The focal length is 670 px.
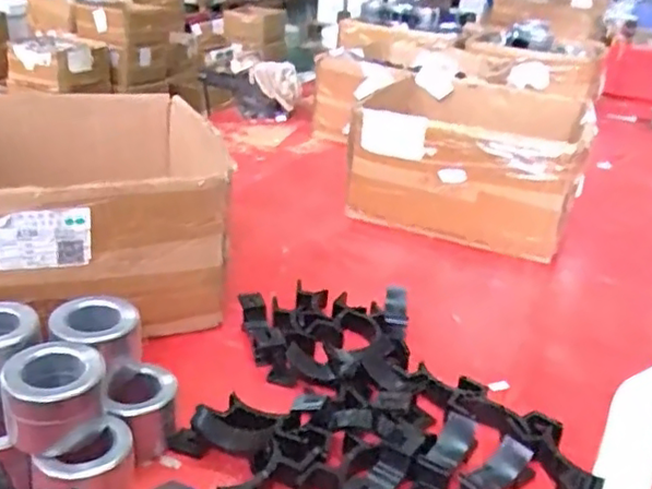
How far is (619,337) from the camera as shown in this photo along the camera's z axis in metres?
0.787

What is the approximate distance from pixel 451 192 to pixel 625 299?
0.862 feet

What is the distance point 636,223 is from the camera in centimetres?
111.5

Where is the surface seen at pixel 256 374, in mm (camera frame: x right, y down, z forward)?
(-70, 130, 662)

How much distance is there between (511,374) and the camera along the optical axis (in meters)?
0.702

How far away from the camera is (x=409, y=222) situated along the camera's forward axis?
993 millimetres

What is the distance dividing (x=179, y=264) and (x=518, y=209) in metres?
0.492

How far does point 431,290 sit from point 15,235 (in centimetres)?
47.8

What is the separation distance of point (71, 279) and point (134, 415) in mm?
172

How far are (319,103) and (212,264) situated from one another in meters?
0.847

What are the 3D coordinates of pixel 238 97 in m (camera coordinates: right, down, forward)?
(-0.206, -0.346, 1.562)

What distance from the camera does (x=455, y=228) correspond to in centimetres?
96.8

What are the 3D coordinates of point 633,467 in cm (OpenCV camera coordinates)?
(26.1, 19.0, 57.9)

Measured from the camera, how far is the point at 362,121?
97.5cm

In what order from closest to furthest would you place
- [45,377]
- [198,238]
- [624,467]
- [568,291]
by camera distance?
1. [45,377]
2. [624,467]
3. [198,238]
4. [568,291]

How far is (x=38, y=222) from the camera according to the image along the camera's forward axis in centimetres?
58.7

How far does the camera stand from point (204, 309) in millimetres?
706

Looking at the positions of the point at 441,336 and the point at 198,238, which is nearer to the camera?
the point at 198,238

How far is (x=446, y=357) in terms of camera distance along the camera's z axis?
69.6 centimetres

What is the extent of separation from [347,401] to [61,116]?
1.887 ft

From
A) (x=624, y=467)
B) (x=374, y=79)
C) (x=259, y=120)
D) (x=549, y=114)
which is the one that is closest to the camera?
(x=624, y=467)

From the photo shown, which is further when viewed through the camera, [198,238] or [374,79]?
[374,79]

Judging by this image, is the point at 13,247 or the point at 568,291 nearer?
the point at 13,247
